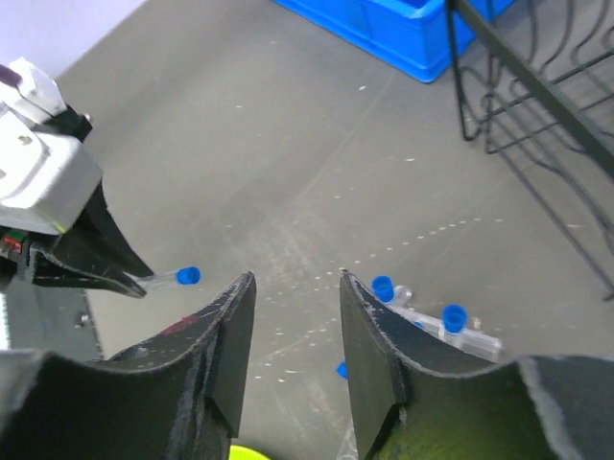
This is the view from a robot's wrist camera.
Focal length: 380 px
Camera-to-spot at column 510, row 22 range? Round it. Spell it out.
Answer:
thirty-eight centimetres
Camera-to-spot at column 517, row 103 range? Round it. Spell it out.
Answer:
thirty-three centimetres
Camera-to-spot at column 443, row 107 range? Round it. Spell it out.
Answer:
thirty-seven centimetres
